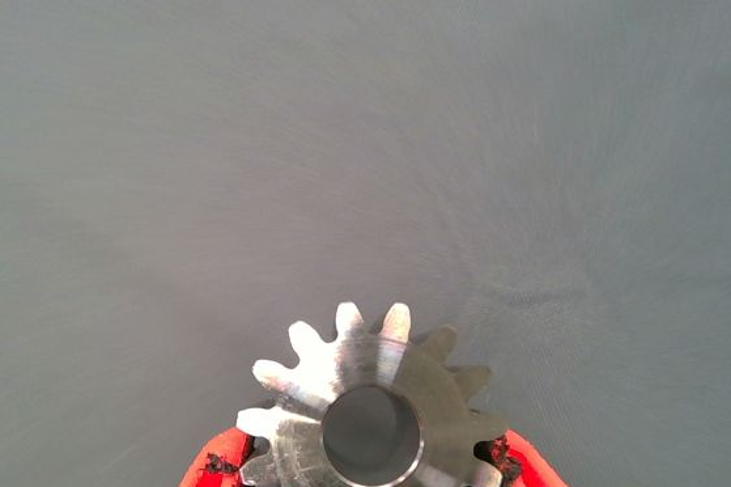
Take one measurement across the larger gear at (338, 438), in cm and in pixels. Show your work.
True span ≈ 3.5 cm
Endpoints: (256, 436), (478, 442)
Span in the image = √((478 − 256)² + (442 − 436)²) = 222 px
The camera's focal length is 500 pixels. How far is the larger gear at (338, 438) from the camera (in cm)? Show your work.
Distance = focal length × true span ÷ span in the image = 500 × 3.5 ÷ 222 = 7.9 cm
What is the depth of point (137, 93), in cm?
15.1
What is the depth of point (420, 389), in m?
0.08
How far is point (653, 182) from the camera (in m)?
0.16
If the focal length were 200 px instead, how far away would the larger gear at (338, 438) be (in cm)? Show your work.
Distance = focal length × true span ÷ span in the image = 200 × 3.5 ÷ 222 = 3.2 cm
